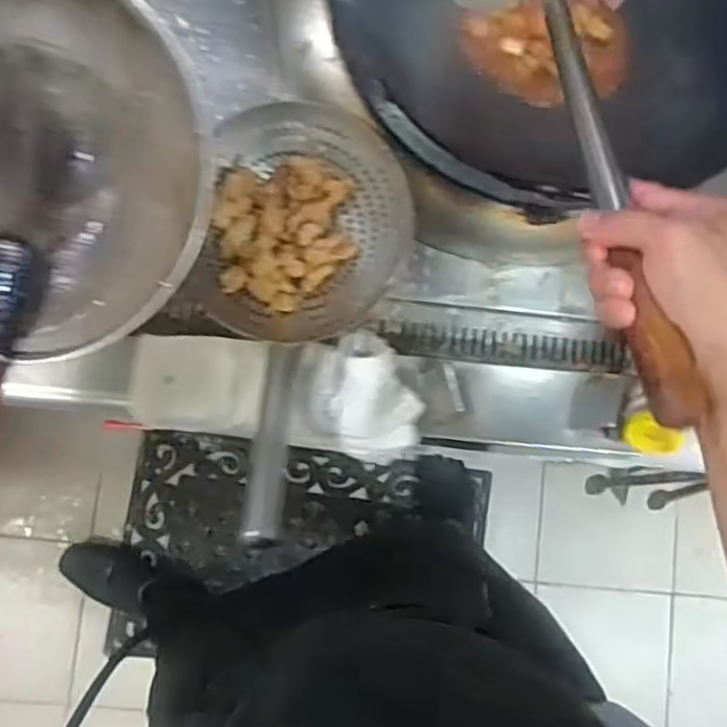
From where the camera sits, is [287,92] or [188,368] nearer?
[188,368]

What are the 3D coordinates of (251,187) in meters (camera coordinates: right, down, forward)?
(-0.117, -0.183, 0.764)

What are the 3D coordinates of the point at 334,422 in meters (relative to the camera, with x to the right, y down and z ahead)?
(-0.028, 0.056, 0.706)

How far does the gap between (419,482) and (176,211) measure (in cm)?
106.1

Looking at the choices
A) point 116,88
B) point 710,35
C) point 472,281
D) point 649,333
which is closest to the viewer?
point 649,333

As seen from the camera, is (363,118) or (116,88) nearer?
(116,88)

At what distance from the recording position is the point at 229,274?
0.755 m

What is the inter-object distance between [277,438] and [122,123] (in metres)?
0.294

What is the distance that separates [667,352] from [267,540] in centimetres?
37.1

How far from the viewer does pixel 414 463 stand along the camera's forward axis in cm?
154.6

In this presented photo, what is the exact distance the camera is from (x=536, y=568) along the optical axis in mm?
1598

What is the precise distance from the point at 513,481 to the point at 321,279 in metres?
0.964

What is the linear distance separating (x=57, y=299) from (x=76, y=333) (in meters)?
0.030

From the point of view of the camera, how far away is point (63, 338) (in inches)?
22.29

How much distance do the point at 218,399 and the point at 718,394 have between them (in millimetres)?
484

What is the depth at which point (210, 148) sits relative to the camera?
76.3cm

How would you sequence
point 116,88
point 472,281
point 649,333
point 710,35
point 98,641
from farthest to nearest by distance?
1. point 98,641
2. point 472,281
3. point 710,35
4. point 116,88
5. point 649,333

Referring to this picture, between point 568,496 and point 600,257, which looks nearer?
point 600,257

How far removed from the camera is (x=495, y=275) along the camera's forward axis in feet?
2.789

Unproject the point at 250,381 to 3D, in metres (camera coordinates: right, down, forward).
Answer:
(-0.113, 0.018, 0.733)

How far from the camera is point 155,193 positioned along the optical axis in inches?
22.46

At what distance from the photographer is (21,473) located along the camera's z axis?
4.828 ft

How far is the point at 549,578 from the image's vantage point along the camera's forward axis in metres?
1.582
